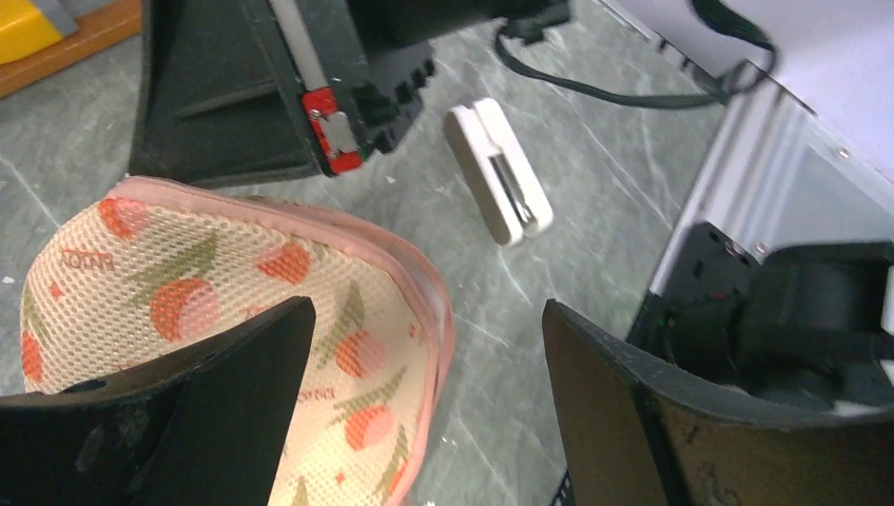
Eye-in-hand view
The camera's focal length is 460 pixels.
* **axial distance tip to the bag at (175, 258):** 1 cm.
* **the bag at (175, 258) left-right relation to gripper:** Left.
